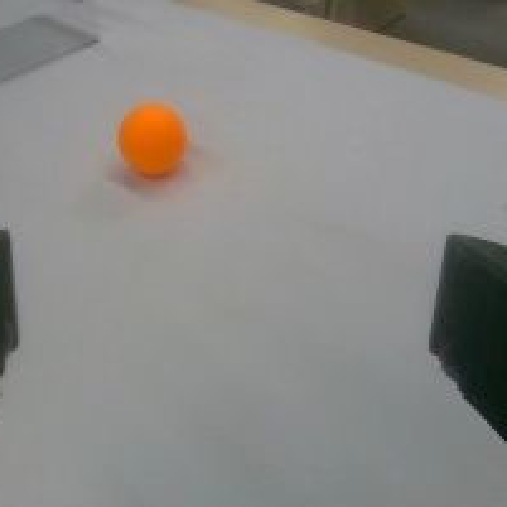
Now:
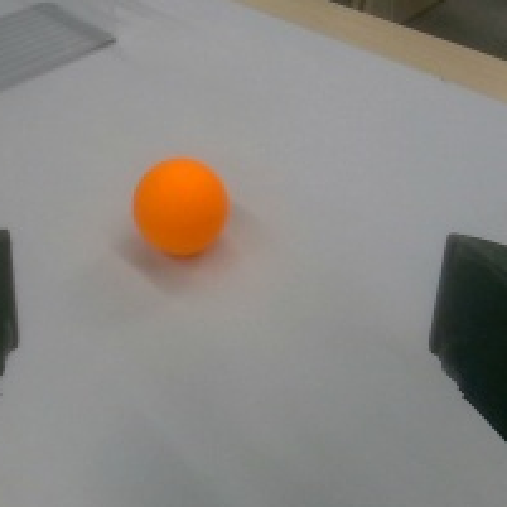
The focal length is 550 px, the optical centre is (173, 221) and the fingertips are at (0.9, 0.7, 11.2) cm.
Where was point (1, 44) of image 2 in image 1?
[9, 44]
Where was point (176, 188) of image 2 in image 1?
[148, 122]
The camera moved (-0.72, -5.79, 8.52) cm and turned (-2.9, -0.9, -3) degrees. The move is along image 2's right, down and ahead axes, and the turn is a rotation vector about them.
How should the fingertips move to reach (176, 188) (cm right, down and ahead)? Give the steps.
In image 1: (148, 122)
Lens distortion: small
Corrected for the turn = (148, 122) rotated by (2.9, 0.9, 3) degrees = (162, 92)
Parallax in y = 92 - 188 = -96 px
Pixels from centre = 92 - 221 = -129 px
Depth = (focal length * move down - pixels from centre * move ahead) / parallax = (550 * (-5.79) - (-129) * 8.52) / (-96) = (-3184.5 - (-1099.08)) / (-96) = -2085.42 / (-96) = 21.7 cm
Right of the camera = (x - centre x) * depth / focal length = (176 - 173) * 21.7 / 550 = 0.1 cm
Down from the camera = (y - centre y) * depth / focal length = (188 - 221) * 21.7 / 550 = -1.3 cm
From the fingertips = (right, down, depth) - fingertips = (0.1, -1.3, 21.7) - (0.9, 0.7, 11.2) = (-0.8, -2.0, 10.5) cm
Would the fingertips close on that exact spot? no
